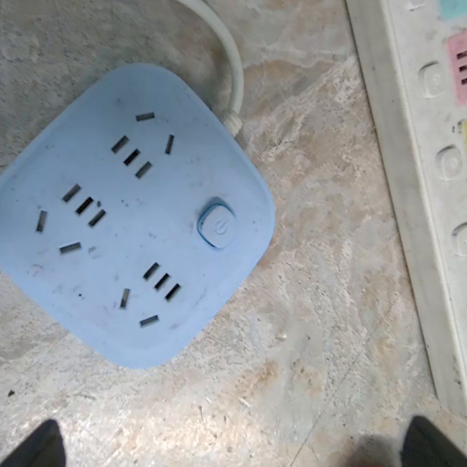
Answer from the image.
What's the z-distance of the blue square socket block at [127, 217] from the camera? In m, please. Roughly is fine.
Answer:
0.16m.
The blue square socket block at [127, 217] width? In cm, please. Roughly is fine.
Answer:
10cm.
